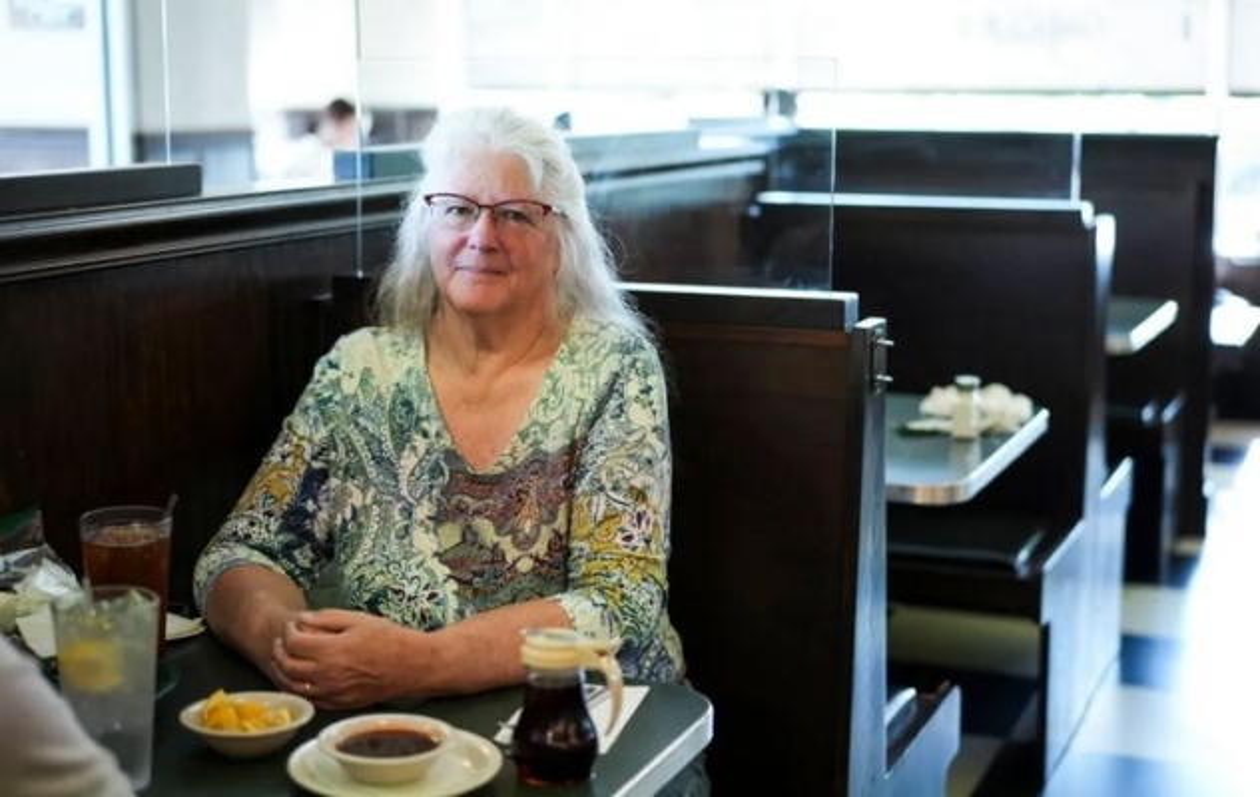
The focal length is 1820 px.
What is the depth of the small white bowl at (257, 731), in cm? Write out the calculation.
Edges: (179, 717), (313, 717)
True size ≈ 12.6 cm
Size in the image = 313 − 179 = 134 px
Distance = focal length × true size / size in the image = 1820 × 12.6 / 134 = 171.1 cm
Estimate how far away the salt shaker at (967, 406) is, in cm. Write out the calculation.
Edges: (966, 374), (965, 439)
True size ≈ 12.9 cm
Size in the image = √((966 − 965)² + (439 − 374)²) = 65 px
Distance = focal length × true size / size in the image = 1820 × 12.9 / 65 = 361.2 cm
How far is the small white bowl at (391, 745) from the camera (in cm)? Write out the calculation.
Edges: (317, 738), (448, 738)
True size ≈ 11.9 cm
Size in the image = 448 − 317 = 131 px
Distance = focal length × true size / size in the image = 1820 × 11.9 / 131 = 165.3 cm
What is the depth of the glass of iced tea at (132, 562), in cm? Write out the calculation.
Edges: (164, 508), (159, 654)
True size ≈ 15.9 cm
Size in the image = √((164 − 159)² + (654 − 508)²) = 146 px
Distance = focal length × true size / size in the image = 1820 × 15.9 / 146 = 198.2 cm
